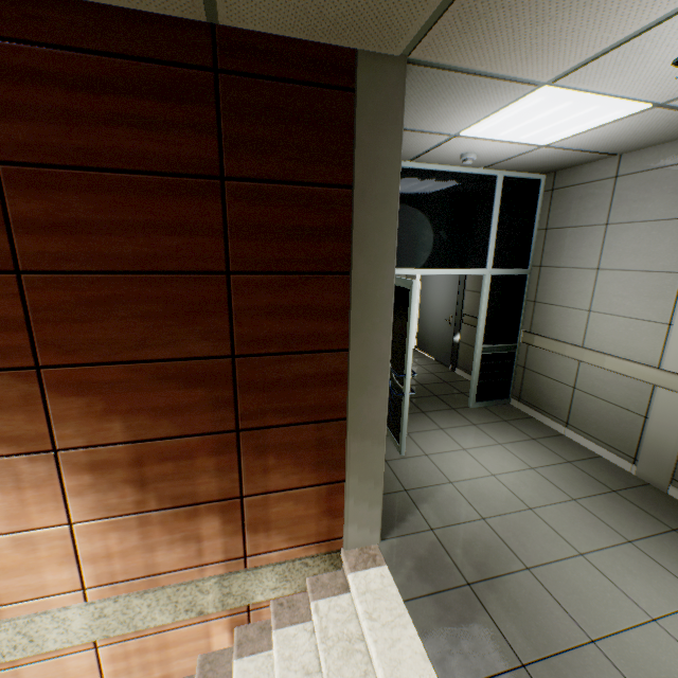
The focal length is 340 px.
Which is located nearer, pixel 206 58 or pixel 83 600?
pixel 206 58

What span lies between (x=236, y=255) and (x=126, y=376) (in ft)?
3.07

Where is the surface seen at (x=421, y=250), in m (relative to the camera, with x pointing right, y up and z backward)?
(1.05, 1.13, -4.34)

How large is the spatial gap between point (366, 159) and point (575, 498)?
140 inches

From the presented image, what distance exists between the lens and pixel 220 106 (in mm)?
1751

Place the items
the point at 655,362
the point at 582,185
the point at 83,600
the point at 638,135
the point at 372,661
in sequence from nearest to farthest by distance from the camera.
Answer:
the point at 372,661 → the point at 83,600 → the point at 638,135 → the point at 655,362 → the point at 582,185

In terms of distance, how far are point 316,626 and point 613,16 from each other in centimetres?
372

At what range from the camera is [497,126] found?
9.41 ft

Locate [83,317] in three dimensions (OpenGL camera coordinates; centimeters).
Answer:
(-137, 12, -182)

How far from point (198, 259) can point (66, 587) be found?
2.25 m

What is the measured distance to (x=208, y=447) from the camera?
7.12 feet

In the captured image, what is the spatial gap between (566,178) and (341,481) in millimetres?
4492

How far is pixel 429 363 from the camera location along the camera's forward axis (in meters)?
7.18

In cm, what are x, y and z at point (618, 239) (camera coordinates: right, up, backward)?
(302, 107, -367)

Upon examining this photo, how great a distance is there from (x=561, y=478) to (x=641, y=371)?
1.36m

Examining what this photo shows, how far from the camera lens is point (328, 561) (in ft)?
8.54

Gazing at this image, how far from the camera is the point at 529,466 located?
3713 mm

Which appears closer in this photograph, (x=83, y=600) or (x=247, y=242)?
(x=247, y=242)

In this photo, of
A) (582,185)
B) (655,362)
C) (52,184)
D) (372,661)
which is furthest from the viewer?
(582,185)

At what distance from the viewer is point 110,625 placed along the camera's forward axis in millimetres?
2258

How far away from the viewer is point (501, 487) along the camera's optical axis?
3363mm

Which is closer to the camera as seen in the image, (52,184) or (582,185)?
(52,184)

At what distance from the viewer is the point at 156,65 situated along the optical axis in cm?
164
